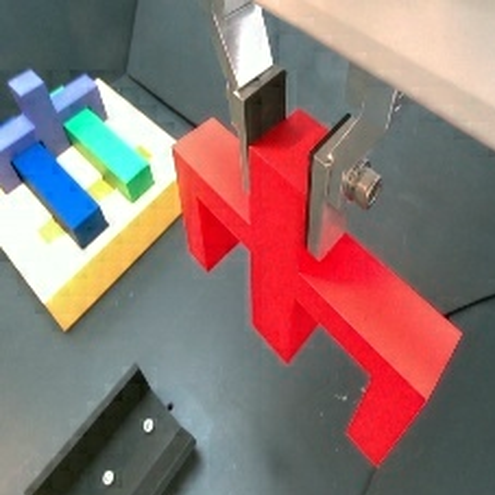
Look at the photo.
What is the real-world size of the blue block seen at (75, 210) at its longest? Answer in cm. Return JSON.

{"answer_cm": 14.0}

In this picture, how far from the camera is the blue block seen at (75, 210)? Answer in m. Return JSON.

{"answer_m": 0.389}

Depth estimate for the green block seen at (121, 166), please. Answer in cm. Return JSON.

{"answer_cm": 42.1}

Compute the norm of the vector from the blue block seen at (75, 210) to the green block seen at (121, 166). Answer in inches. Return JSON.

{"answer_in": 2.7}

